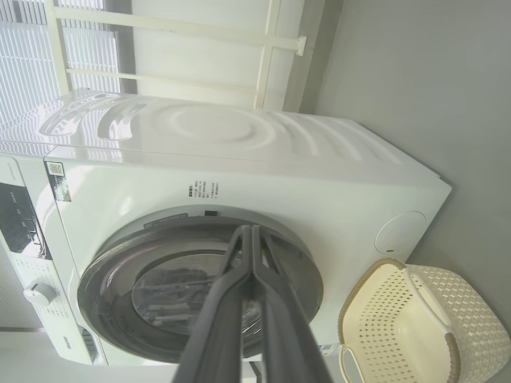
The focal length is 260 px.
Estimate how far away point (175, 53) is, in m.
1.125
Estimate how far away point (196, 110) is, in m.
0.647
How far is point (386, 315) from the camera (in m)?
0.568
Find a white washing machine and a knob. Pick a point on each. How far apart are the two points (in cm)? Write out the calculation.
White washing machine: at (123, 177), depth ≈ 40.1 cm
Knob: at (40, 294), depth ≈ 52.6 cm
Offset across the image ≈ 32.1 cm
Depth offset = 52.6 − 40.1 = 12.5 cm
Distance = √(offset across the image² + depth offset²) = √(32.1² + 12.5²) = 34.4 cm
